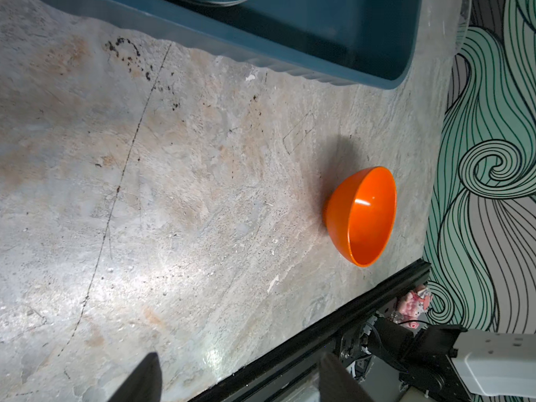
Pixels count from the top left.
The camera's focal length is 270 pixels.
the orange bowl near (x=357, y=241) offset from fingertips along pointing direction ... 233 millimetres.
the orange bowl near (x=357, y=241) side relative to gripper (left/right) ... Right.
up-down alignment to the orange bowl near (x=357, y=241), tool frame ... 100 millimetres down.
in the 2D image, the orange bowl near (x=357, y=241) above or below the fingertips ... Above.
